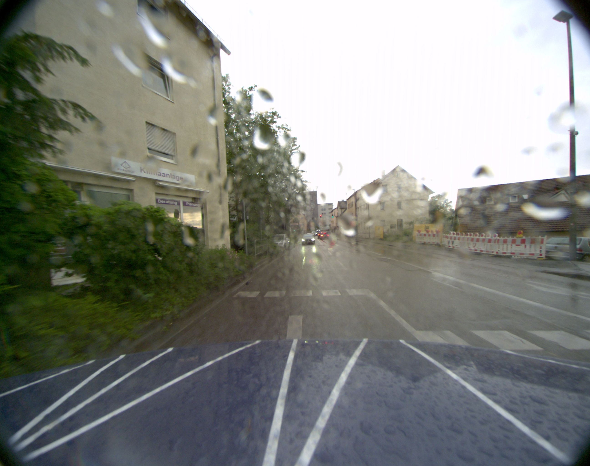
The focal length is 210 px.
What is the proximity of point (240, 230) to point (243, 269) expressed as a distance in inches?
356

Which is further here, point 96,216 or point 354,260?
point 354,260

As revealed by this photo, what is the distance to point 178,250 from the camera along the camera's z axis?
4.02 m

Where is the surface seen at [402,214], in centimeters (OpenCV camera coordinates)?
(1722, -333, 3371)

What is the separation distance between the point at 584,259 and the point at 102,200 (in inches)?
756

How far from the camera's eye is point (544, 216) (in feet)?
70.9

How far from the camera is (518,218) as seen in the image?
22589 millimetres

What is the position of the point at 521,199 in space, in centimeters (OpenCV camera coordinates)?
(3674, -577, 3382)

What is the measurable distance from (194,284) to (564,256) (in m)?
15.1

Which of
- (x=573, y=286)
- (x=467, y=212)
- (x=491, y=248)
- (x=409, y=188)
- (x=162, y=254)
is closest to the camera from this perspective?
(x=162, y=254)

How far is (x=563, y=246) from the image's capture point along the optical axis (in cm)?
945

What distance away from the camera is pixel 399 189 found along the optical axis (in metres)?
36.0

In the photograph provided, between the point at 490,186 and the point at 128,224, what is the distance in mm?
51728

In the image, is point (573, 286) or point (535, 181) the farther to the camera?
point (535, 181)

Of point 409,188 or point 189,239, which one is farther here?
point 409,188

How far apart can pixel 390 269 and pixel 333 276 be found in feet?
9.74

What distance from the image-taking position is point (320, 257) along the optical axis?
14.4 m

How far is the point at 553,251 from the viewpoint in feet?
31.9

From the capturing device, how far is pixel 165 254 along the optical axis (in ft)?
12.5

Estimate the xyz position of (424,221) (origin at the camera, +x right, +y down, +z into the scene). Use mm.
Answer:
(18089, -2008, 29132)

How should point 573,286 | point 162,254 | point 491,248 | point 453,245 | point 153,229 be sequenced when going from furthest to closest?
point 453,245 → point 491,248 → point 573,286 → point 153,229 → point 162,254

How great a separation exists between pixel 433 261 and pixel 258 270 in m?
16.4

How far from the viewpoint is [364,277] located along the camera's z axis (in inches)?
300
